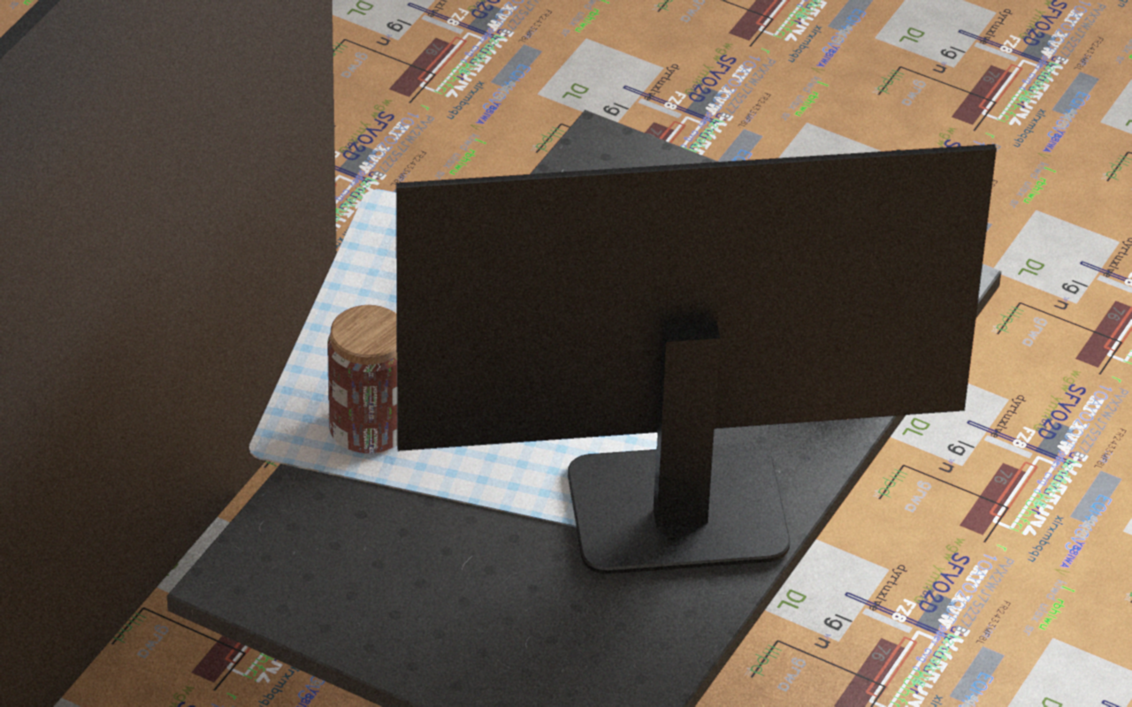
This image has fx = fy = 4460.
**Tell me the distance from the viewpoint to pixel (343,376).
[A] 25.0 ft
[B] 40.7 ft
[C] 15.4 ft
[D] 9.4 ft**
[C]

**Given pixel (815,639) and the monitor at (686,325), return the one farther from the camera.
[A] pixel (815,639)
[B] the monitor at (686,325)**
[A]

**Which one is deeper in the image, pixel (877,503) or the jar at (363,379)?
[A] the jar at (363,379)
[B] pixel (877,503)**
[B]

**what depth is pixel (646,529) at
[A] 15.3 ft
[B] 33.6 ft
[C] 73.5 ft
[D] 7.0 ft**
[A]

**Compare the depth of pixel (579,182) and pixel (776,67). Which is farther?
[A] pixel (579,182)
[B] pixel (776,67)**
[B]

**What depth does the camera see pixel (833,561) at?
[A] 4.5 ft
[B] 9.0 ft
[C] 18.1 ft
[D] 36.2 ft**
[C]

